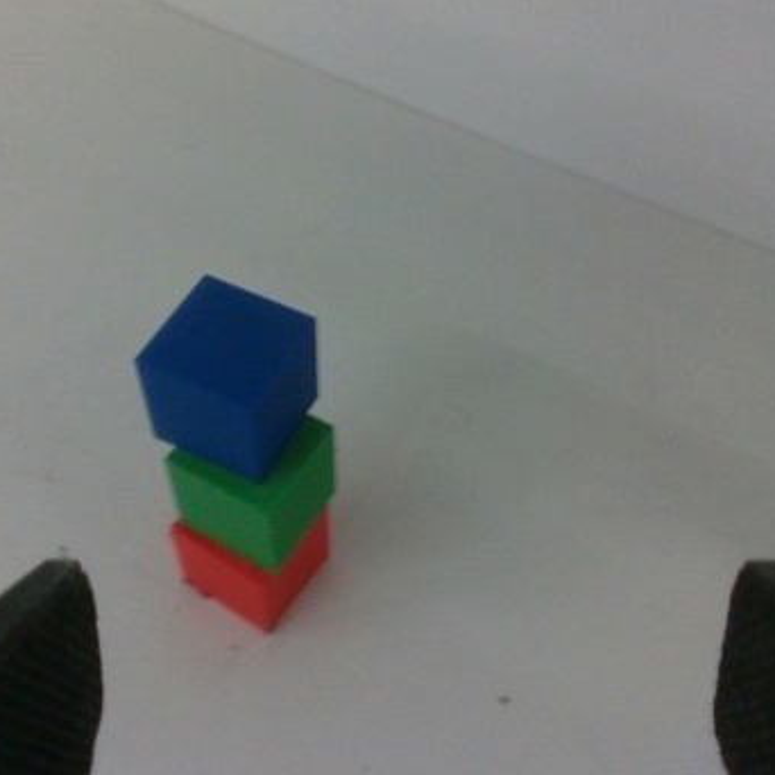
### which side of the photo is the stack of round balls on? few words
they're cubes, on the left

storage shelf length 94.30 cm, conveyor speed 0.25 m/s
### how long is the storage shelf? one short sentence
The storage shelf is 94.30 cm long.

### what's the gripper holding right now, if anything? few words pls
nothing, it's empty

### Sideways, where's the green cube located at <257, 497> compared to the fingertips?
Left: 43 millimeters.

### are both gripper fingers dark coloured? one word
Yes

